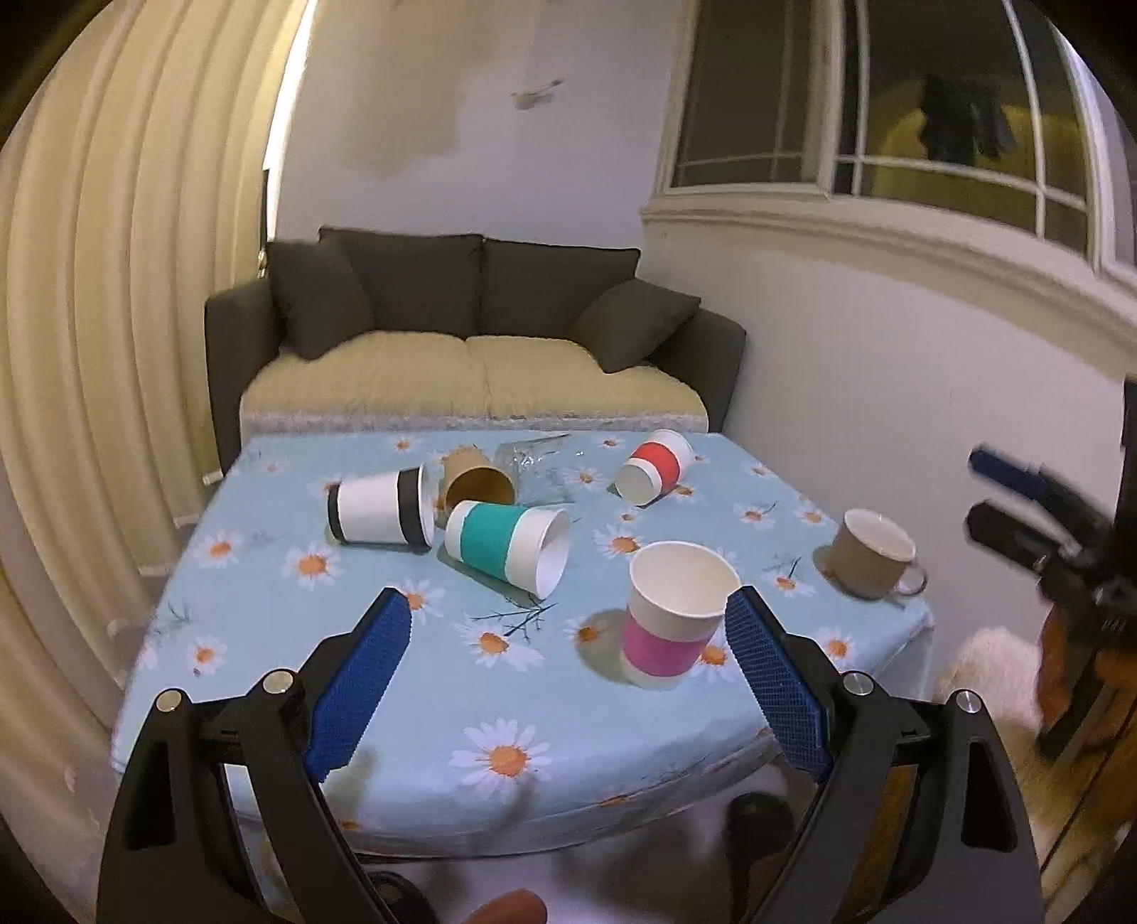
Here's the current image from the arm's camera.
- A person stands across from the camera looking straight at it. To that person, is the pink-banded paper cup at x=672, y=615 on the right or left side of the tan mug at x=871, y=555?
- Right.
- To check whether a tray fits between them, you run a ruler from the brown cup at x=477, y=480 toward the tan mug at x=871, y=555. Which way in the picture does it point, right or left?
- Right.
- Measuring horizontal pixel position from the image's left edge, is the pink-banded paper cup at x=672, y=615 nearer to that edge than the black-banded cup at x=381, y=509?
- No.
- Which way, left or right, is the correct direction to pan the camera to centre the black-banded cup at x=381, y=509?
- Left.
